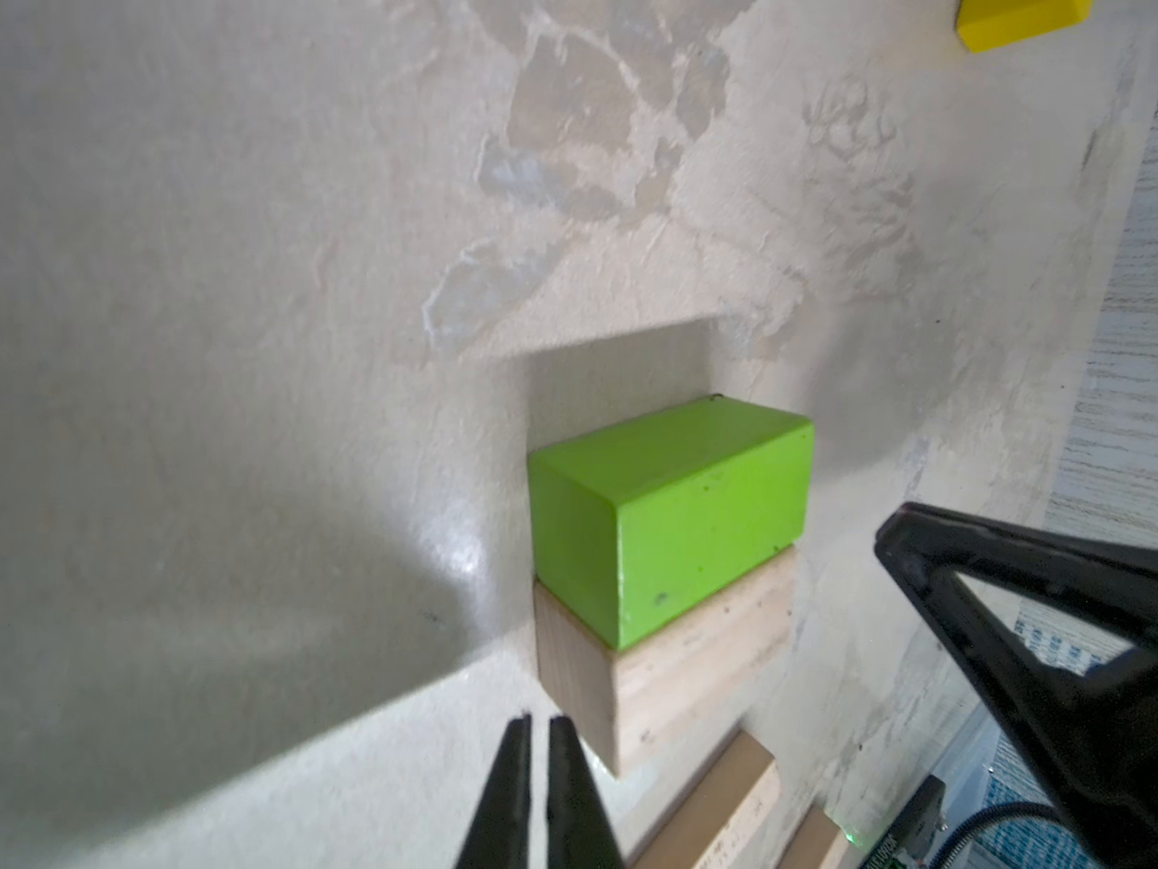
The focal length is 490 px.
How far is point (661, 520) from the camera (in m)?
0.089
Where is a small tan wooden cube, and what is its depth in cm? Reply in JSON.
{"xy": [635, 695], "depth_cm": 9.6}
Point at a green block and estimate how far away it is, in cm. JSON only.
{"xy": [669, 499], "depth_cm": 8.9}
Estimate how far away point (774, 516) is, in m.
0.111
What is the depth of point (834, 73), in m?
0.136
